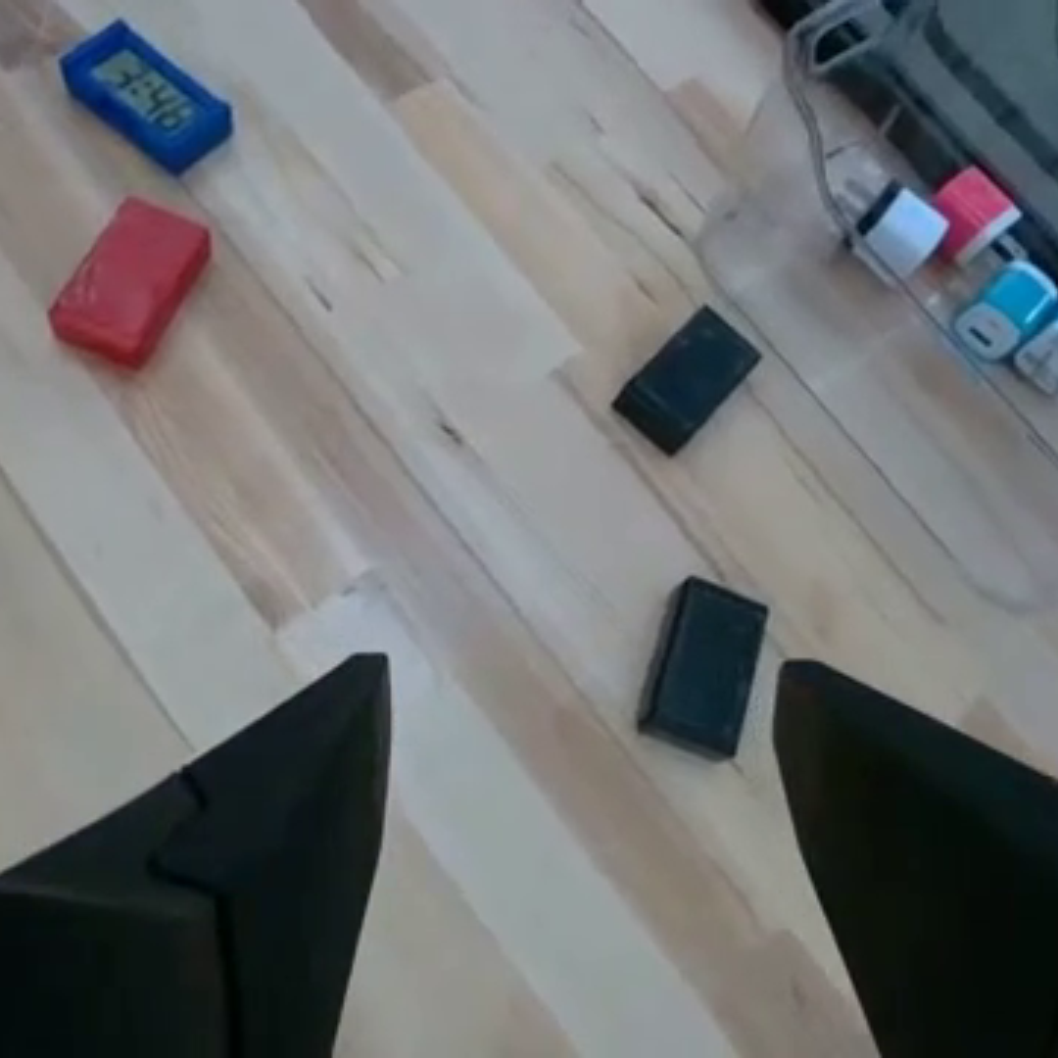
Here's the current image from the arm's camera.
The real width of the red charger block at (116, 307) is roughly 3.7 cm.
Seen from the camera, the red charger block at (116, 307) lies at a depth of 35.3 cm.
